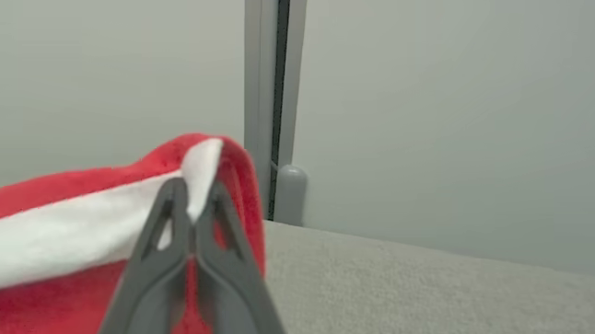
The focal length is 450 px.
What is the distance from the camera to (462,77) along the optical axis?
20.30 inches

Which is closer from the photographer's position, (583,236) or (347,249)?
(347,249)

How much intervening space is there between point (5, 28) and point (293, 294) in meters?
0.557

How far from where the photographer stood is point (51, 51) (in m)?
0.559

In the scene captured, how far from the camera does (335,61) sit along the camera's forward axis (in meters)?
0.526

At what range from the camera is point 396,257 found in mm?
314

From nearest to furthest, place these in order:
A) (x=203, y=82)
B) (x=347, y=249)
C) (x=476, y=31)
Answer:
(x=347, y=249) < (x=476, y=31) < (x=203, y=82)

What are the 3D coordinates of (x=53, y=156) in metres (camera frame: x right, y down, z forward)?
(-0.383, -0.017, 0.648)

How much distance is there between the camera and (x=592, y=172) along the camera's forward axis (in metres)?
0.544

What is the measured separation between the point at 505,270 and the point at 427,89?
0.257 metres

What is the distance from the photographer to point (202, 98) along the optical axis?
565 mm

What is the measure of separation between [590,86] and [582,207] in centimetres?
14.4

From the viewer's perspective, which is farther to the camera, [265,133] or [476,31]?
[265,133]

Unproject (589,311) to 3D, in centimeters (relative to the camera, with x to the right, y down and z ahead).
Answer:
(16.2, 8.2, 28.9)

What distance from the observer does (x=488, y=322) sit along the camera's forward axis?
268 millimetres

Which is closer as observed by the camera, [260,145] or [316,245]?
[316,245]

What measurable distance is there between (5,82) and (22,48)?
0.073 metres

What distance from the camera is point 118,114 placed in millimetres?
594

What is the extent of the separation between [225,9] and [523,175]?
0.382 meters

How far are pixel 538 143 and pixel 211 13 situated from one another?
383mm

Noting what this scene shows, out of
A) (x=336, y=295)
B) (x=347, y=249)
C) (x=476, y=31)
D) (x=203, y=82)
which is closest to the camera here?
(x=336, y=295)

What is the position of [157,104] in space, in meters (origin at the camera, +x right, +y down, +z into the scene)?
(-0.186, -0.085, 0.577)

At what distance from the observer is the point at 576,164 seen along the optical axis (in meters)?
0.543
